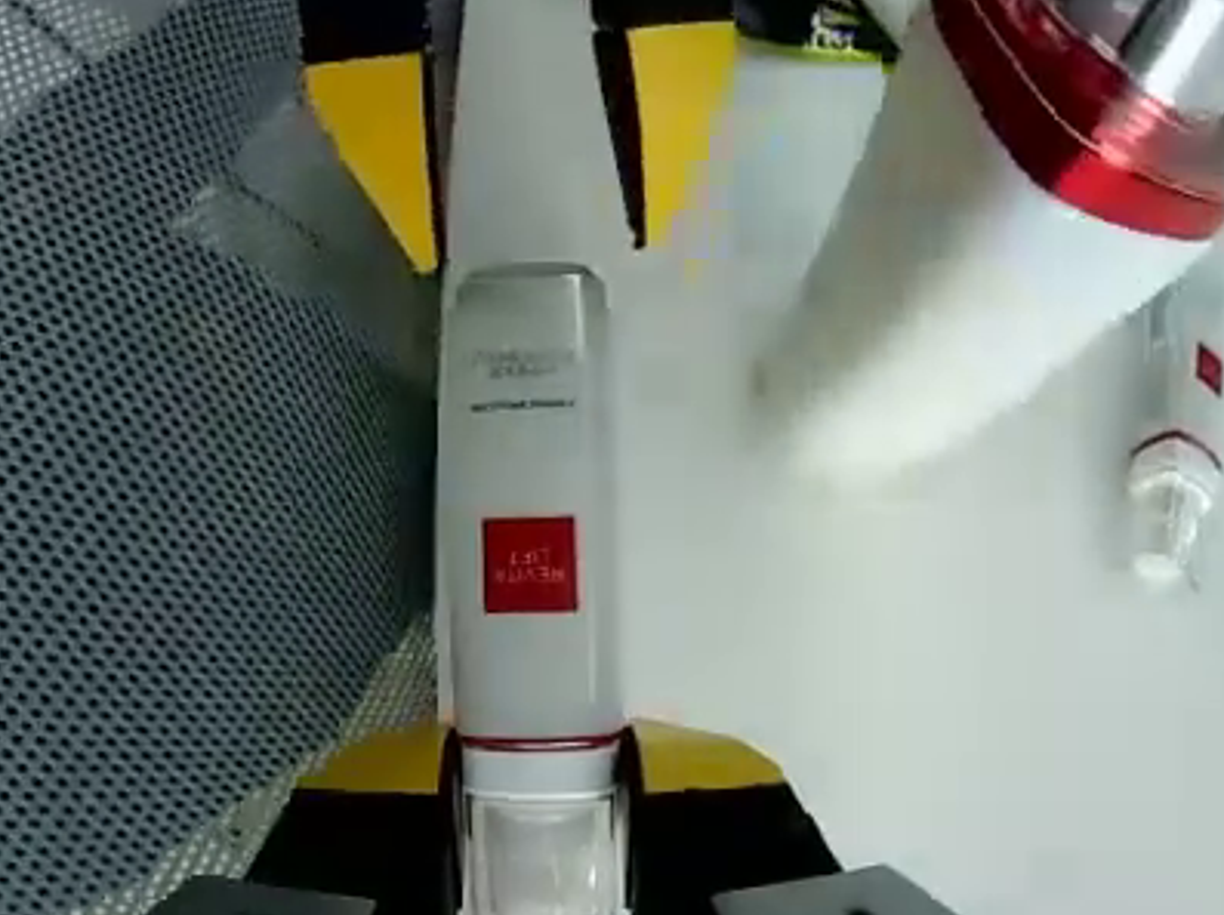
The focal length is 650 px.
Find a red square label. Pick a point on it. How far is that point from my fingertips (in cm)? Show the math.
Where the fingertips would meet: at (596, 710), depth ≈ 12.8 cm
Red square label: at (525, 549), depth ≈ 10.6 cm
Ahead = object depth - fingertip depth = 10.6 - 12.8 = -2.2 cm
Right of the fingertips ≈ -1.4 cm
Down from the fingertips ≈ -3.8 cm
Straight-line distance = √(ahead² + right² + down²) = √((-2.2)² + (-1.4)² + (-3.8)²) = 4.6 cm
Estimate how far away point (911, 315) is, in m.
0.080
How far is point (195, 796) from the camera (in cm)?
11.8
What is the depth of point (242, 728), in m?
0.131
